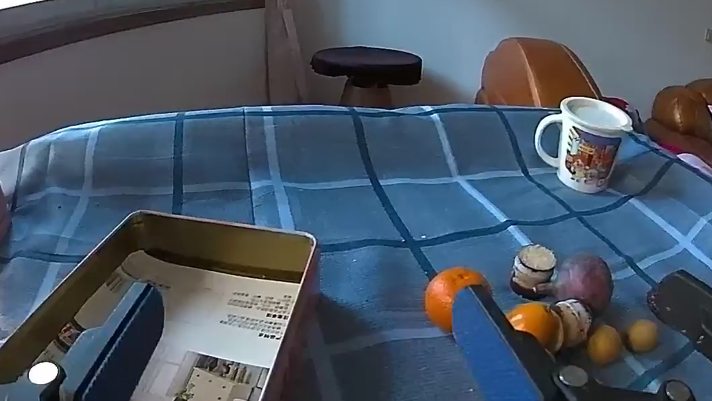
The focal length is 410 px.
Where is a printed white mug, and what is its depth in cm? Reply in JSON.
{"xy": [594, 126], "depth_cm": 38.9}
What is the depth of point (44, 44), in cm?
106.2
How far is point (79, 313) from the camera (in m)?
0.24
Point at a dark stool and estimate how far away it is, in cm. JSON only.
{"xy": [366, 68], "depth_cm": 210.1}
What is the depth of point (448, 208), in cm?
40.4
